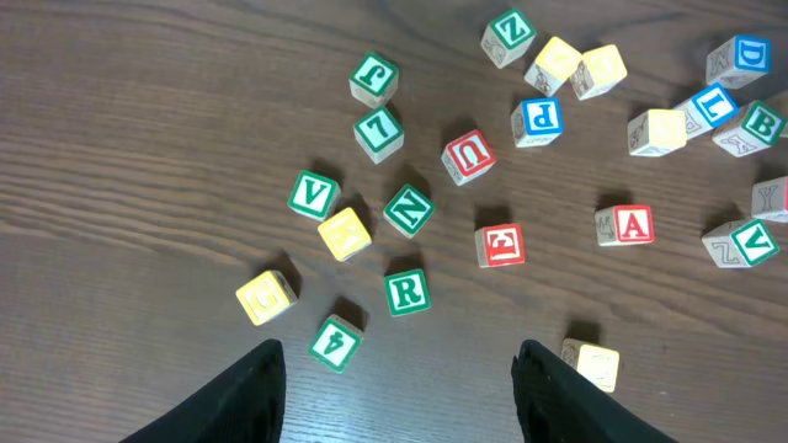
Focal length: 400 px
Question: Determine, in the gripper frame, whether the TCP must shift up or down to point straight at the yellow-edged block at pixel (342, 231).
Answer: You'd move down.

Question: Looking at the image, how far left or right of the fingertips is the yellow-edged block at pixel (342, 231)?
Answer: 4.0 centimetres left, more or less.

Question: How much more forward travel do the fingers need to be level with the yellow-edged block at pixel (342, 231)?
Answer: That'd be 19.5 centimetres.

